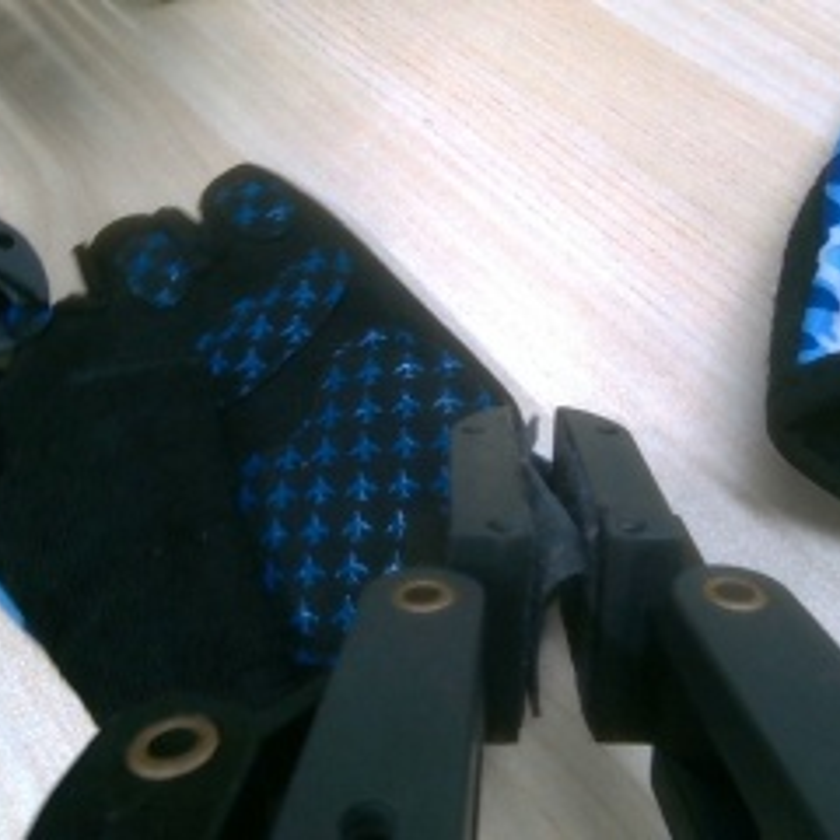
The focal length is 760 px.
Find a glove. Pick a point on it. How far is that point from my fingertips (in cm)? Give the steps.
Where the fingertips would meet: pixel (520, 464), depth ≈ 11.2 cm
Glove: pixel (176, 477), depth ≈ 11.4 cm
Ahead = object depth - fingertip depth = 11.4 - 11.2 = 0.2 cm
Right of the fingertips ≈ -5.1 cm
Down from the fingertips ≈ 0.2 cm
Straight-line distance = sqrt(ahead^2 + right^2 + down^2) = sqrt(0.2^2 + (-5.1)^2 + 0.2^2) = 5.1 cm
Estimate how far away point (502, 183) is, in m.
0.15
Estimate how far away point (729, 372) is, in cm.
12.6
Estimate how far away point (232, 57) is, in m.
0.18
